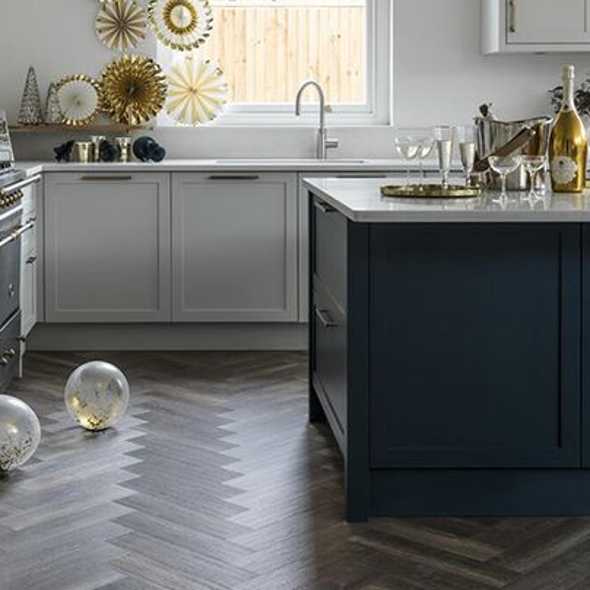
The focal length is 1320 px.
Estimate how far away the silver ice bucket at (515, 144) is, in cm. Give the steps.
Edges: (474, 172), (551, 121)
Actual span: about 29.2 cm
Apparent span = sqrt((551 - 474)^2 + (172 - 121)^2) = 92 px
Depth = focal length * actual span / apparent span = 1320 * 29.2 / 92 = 419.0 cm
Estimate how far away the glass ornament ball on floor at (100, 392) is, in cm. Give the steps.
Edges: (96, 360), (96, 433)
Actual span: about 24.9 cm
Apparent span = 433 - 360 = 73 px
Depth = focal length * actual span / apparent span = 1320 * 24.9 / 73 = 450.2 cm
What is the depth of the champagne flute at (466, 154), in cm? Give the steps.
Edges: (462, 124), (469, 185)
Actual span: about 19.7 cm
Apparent span = sqrt((469 - 462)^2 + (185 - 124)^2) = 61 px
Depth = focal length * actual span / apparent span = 1320 * 19.7 / 61 = 426.3 cm
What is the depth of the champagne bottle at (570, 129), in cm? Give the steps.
Edges: (568, 64), (567, 194)
Actual span: about 39.1 cm
Apparent span = sqrt((568 - 567)^2 + (194 - 64)^2) = 130 px
Depth = focal length * actual span / apparent span = 1320 * 39.1 / 130 = 397.0 cm
